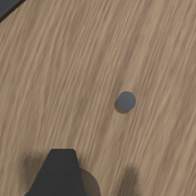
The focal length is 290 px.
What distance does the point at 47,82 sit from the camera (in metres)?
0.338

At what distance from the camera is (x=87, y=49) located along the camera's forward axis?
0.332m

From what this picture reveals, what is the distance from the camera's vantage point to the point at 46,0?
33.4 centimetres

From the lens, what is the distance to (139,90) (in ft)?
1.079

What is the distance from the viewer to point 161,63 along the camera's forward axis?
325 millimetres

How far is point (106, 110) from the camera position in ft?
1.094

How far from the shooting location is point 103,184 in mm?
338
